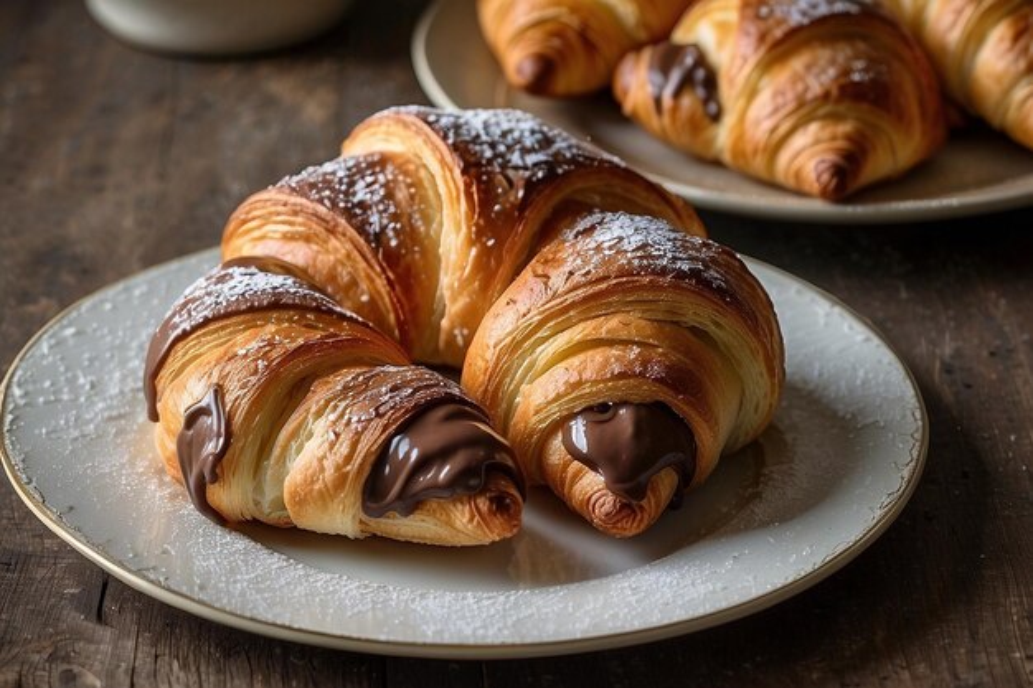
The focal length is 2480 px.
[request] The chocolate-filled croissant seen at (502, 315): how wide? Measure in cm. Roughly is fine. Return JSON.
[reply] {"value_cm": 14}
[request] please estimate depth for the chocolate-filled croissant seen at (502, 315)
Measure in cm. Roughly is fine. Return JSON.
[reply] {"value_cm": 56}
